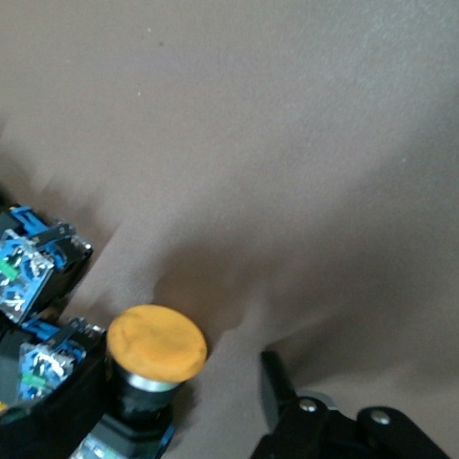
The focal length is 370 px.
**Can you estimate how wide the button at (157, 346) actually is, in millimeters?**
37

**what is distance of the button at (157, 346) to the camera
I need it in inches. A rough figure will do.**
5

